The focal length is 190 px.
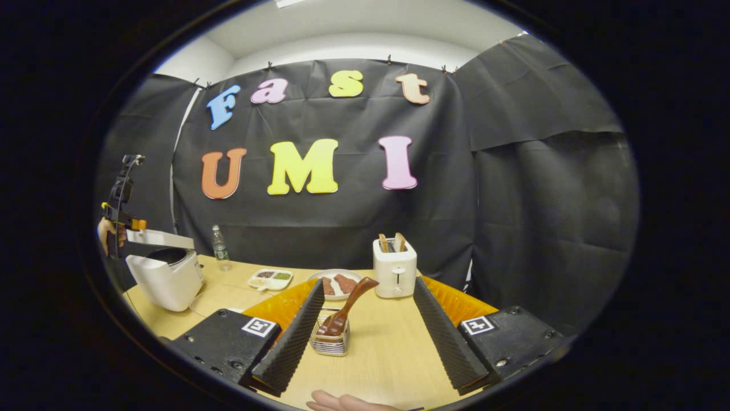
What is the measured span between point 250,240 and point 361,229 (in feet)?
1.896

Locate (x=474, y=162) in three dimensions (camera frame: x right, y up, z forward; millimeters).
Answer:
(600, 296, 857)

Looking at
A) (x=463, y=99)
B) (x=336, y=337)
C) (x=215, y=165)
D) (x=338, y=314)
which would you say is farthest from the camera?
(x=463, y=99)

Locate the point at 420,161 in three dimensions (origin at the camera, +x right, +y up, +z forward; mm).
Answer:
(260, 266, 834)

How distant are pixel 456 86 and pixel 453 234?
1128mm

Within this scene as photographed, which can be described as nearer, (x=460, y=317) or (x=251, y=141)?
(x=460, y=317)

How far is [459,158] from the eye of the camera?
852 mm

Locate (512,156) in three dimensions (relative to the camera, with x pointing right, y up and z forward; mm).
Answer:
(661, 273, 592)

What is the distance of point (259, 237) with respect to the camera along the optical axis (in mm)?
785

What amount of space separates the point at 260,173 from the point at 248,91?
2.198 feet

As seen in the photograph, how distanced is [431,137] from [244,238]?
1.140m

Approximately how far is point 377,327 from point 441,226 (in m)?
0.662

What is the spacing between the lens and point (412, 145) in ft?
2.717

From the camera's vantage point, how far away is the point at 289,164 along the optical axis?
2.639 ft

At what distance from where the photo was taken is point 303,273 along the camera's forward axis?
670mm

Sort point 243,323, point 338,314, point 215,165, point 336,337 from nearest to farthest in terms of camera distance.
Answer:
point 243,323 < point 336,337 < point 338,314 < point 215,165

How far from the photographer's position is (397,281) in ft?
1.573

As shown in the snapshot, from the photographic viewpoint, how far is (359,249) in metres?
0.839

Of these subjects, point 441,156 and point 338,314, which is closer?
point 338,314

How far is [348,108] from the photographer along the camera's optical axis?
83.0 centimetres

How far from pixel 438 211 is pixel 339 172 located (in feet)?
1.734

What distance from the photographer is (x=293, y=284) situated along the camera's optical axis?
0.572 meters

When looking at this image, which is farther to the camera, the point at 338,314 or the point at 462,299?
the point at 338,314
